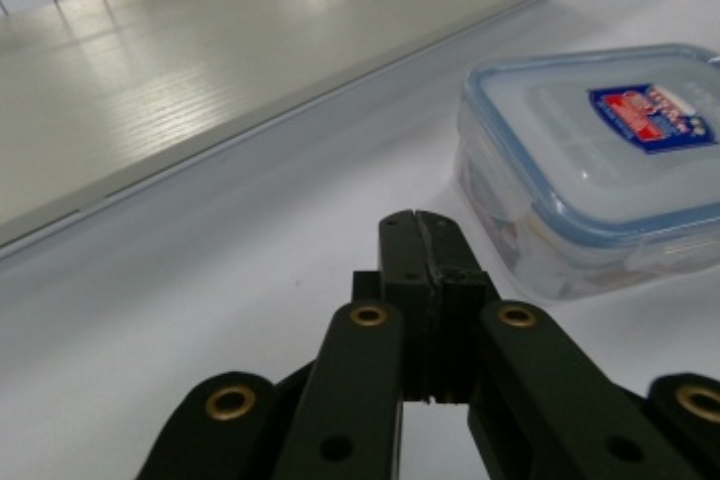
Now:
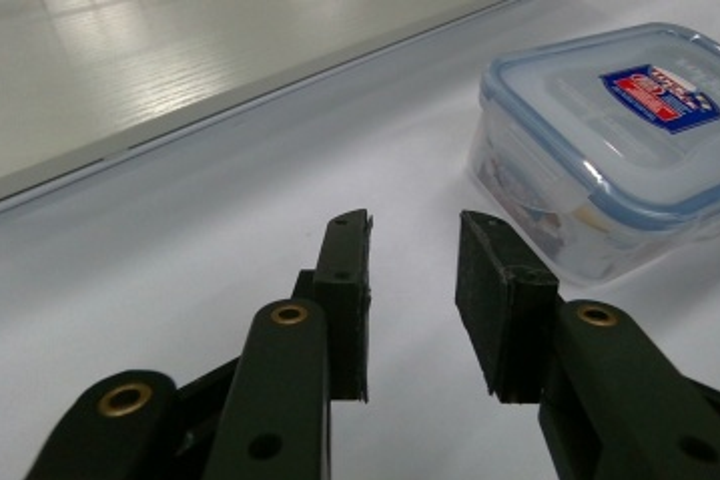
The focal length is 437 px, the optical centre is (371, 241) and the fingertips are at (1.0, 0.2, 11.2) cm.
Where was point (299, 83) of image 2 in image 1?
[288, 113]
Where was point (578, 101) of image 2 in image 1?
[553, 113]
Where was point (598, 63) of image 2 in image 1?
[592, 78]
